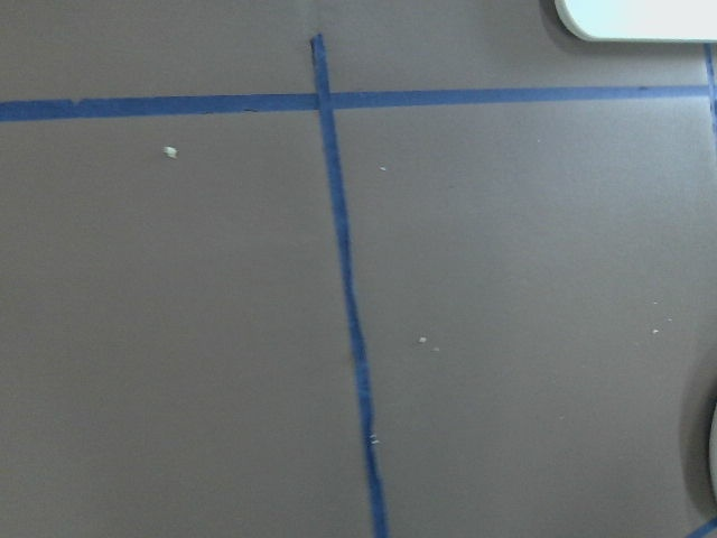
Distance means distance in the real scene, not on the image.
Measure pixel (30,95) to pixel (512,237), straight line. 0.304 metres
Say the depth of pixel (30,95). 0.249 metres
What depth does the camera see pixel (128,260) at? 0.266 metres
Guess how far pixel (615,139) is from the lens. 0.428 metres
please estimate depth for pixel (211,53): 0.286 metres
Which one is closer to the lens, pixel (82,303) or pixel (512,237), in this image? pixel (82,303)
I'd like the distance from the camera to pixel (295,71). 0.307 metres
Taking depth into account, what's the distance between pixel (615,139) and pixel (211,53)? 0.325 metres
